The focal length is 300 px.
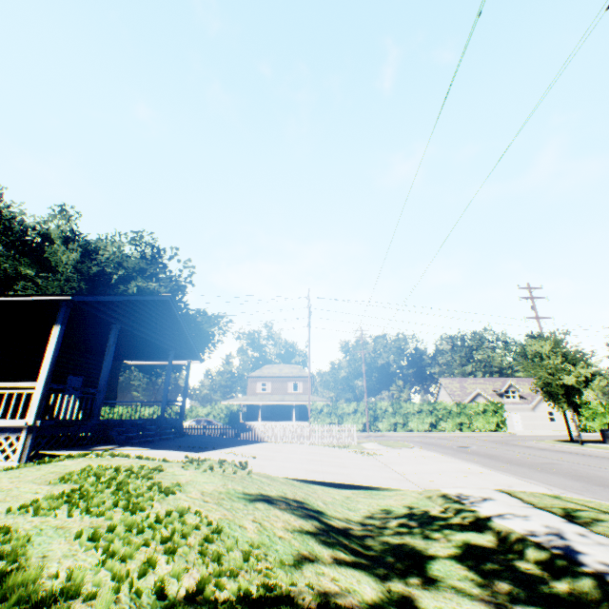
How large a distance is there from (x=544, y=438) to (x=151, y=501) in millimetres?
33066

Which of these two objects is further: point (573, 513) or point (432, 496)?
point (432, 496)

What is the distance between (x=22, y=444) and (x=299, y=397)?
41.0 meters

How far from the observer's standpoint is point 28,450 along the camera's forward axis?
7.95 m

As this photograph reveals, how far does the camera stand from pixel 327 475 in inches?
332

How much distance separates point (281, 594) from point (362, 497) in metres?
5.03

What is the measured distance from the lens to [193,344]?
1777cm

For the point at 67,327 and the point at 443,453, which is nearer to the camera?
the point at 67,327

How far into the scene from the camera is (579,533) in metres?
4.55

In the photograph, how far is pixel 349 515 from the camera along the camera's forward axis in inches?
221

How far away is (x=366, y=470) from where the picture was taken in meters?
9.88

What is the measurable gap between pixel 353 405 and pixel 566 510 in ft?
102

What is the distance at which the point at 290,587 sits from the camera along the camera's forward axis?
269 cm

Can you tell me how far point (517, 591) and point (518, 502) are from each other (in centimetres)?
370

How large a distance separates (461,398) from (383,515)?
1847 inches

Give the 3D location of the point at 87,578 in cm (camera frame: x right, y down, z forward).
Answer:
(-150, 188, 209)

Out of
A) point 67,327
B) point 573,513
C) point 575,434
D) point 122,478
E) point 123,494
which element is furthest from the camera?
point 575,434

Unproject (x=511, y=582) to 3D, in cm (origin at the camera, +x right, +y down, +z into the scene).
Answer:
(230, 309, 338)

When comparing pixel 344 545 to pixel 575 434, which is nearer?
pixel 344 545

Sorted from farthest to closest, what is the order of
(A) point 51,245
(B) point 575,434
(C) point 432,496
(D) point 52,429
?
(A) point 51,245 > (B) point 575,434 > (D) point 52,429 > (C) point 432,496

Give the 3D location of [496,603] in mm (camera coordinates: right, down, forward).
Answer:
(1892, 2952, 3004)

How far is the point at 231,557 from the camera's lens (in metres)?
2.80

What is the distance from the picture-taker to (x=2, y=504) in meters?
3.49
